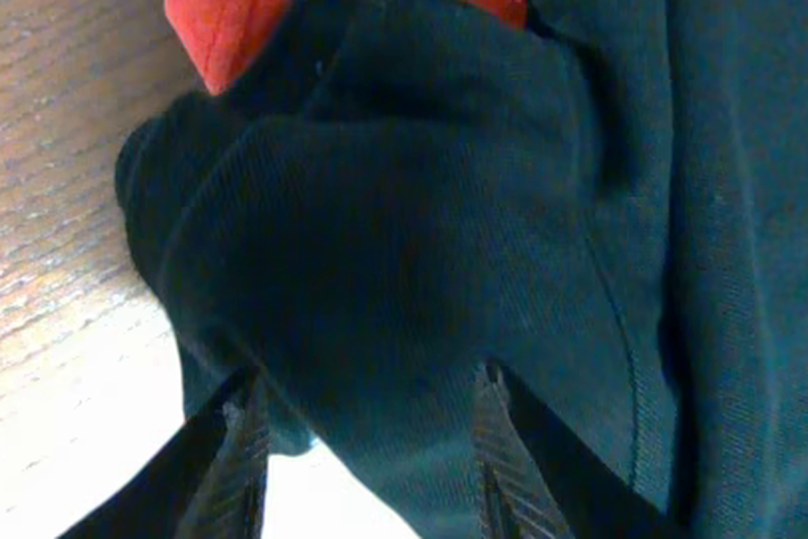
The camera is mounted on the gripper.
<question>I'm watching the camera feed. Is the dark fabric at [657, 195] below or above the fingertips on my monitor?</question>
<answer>above</answer>
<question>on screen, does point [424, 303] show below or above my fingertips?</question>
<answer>above</answer>
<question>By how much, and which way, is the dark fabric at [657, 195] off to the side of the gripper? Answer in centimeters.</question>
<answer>right: 6.0 cm</answer>
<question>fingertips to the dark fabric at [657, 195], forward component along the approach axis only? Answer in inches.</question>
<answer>around 1.9 in</answer>
